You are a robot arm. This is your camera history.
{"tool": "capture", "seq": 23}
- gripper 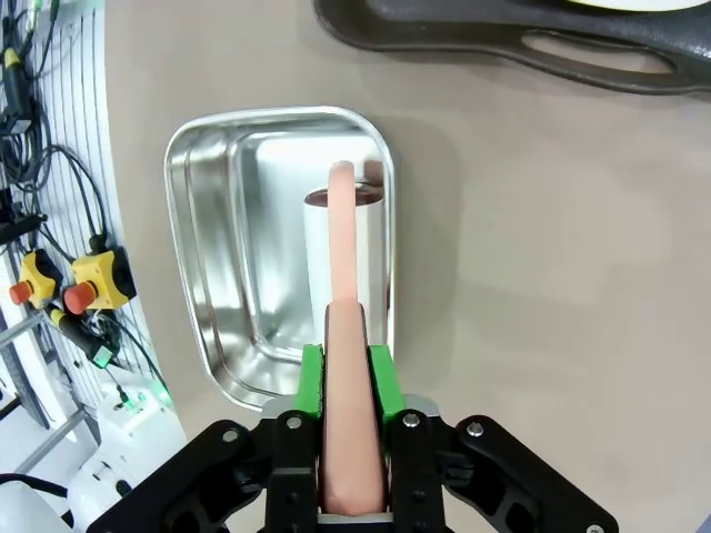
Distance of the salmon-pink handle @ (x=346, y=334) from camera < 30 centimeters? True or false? True.
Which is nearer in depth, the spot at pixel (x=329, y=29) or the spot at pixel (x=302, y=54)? The spot at pixel (x=329, y=29).
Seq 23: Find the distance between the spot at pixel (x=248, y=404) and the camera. 25.4 centimeters.
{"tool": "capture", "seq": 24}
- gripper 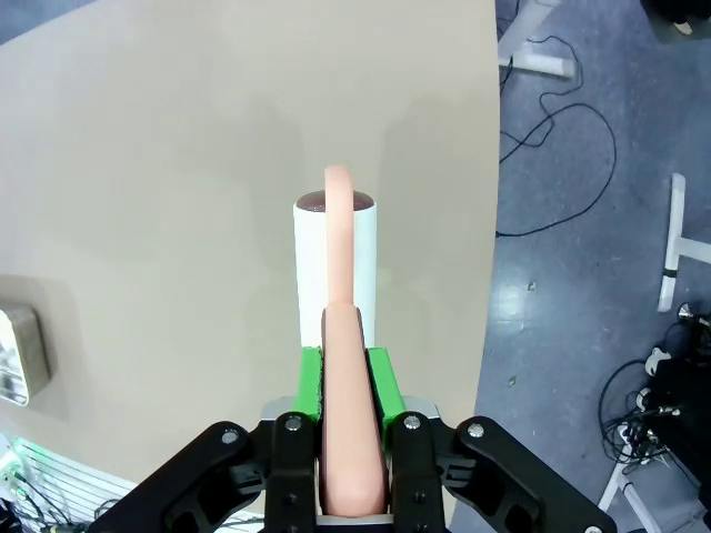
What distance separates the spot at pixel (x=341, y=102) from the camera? 32.4 centimeters.
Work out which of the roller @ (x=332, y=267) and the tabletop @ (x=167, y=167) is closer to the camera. The roller.
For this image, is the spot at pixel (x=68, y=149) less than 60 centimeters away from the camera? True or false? True.
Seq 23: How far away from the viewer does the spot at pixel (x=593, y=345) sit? 22.6 centimeters.
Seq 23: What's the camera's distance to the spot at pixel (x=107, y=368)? 58.1 centimeters.
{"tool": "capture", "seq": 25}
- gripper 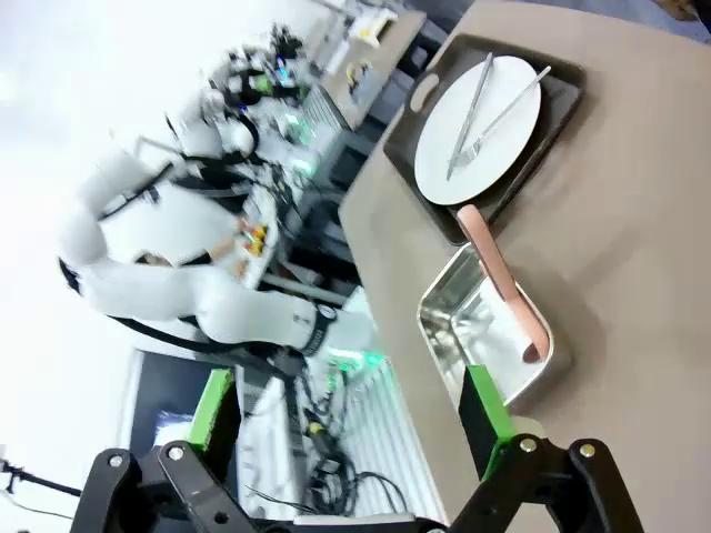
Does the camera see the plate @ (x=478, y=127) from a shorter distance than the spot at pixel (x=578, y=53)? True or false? False.
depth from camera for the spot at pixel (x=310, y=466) 95.9 centimeters.
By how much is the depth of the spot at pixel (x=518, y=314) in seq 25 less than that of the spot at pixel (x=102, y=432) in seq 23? 22.1 centimeters.
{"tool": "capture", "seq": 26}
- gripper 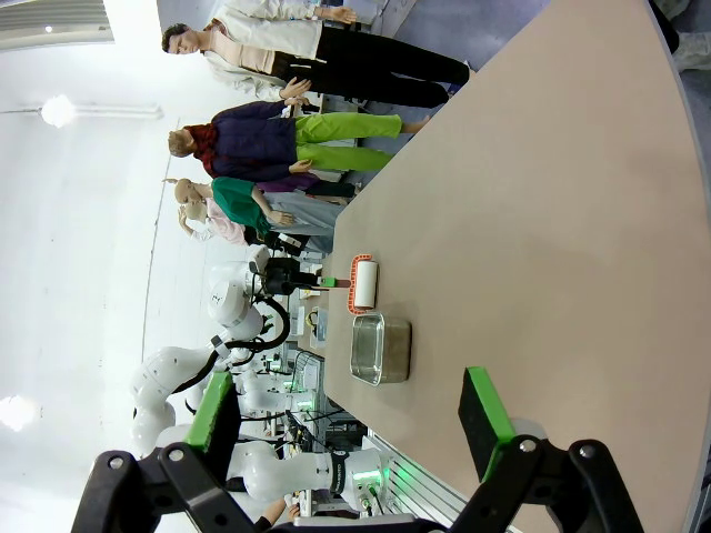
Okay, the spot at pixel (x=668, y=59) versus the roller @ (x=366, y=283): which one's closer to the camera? The spot at pixel (x=668, y=59).
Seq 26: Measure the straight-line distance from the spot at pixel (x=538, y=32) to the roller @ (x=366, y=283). 60.7 centimeters.
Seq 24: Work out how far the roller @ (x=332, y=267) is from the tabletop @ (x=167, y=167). 25.3 centimeters.
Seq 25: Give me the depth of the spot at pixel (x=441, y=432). 46.0 centimeters.
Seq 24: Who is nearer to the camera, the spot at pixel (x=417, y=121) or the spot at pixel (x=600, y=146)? The spot at pixel (x=417, y=121).
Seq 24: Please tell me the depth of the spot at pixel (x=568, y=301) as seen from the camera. 119.2 centimeters.
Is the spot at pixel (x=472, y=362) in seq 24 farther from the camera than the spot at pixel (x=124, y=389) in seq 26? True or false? False.
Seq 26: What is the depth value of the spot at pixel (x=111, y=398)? 381.4 centimeters.
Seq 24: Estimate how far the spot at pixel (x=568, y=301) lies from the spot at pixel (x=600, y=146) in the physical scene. 52.0 centimeters.
